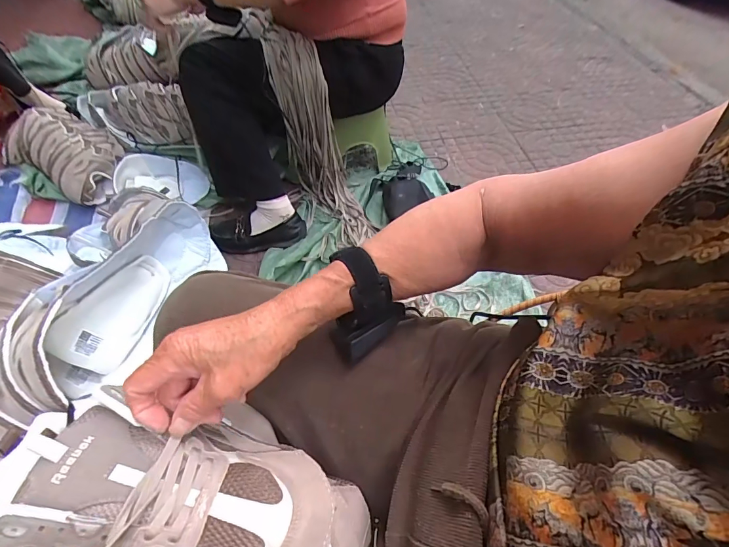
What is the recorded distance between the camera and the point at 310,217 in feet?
3.531

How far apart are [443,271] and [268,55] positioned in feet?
2.458

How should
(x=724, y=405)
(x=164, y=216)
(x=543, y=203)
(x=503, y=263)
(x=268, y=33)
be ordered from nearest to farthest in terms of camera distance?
(x=724, y=405)
(x=543, y=203)
(x=503, y=263)
(x=164, y=216)
(x=268, y=33)

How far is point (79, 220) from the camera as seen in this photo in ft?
3.557

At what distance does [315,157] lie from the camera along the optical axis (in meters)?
1.015

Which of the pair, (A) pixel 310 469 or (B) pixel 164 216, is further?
(B) pixel 164 216

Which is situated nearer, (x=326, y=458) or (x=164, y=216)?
(x=326, y=458)

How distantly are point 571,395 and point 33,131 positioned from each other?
4.774ft

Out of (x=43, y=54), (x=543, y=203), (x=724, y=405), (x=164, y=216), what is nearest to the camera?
(x=724, y=405)

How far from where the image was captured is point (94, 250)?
753mm

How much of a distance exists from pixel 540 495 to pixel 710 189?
0.169 meters

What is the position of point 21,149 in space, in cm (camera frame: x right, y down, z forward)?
(-99.6, -36.1, 114.9)

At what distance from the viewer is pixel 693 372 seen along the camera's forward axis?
17.9 centimetres

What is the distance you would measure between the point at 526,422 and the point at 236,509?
0.201 m

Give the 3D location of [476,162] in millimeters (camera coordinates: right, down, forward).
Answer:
(362, -356, 1276)

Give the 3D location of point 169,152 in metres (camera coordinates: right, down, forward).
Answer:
(-0.590, -0.366, 1.198)

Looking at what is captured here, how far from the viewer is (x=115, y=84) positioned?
1.245m

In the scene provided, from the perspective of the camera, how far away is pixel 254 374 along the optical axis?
0.278 metres

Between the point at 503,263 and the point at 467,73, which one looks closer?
the point at 503,263

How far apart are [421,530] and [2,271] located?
2.860 feet

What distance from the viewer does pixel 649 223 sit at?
203 mm

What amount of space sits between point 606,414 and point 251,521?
0.758 ft

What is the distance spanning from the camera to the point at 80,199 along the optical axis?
3.478 ft
